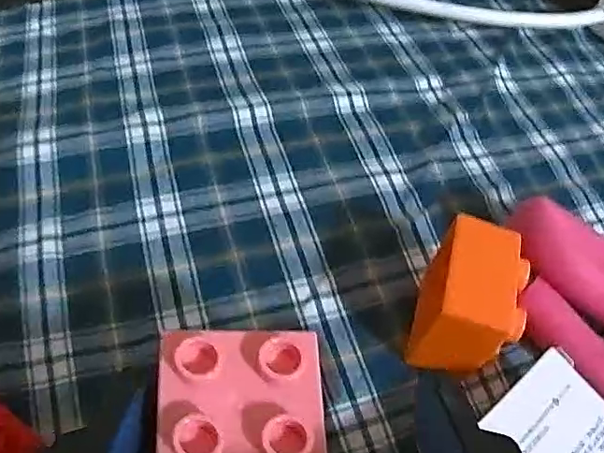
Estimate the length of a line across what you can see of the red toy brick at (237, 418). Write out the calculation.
Actual size ~ 3.2 cm
Edge pixels: (158, 418), (323, 418)
Size in pixels = 323 - 158 = 165 px
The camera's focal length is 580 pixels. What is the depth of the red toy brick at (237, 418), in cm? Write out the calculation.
Depth = focal length * actual size / size in pixels = 580 * 3.2 / 165 = 11.2 cm
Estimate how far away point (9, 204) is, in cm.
17.0
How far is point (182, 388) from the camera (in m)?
0.11
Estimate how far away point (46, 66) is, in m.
0.21
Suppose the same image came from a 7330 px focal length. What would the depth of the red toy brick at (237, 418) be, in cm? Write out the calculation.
Depth = focal length * actual size / size in pixels = 7330 * 3.2 / 165 = 142.2 cm
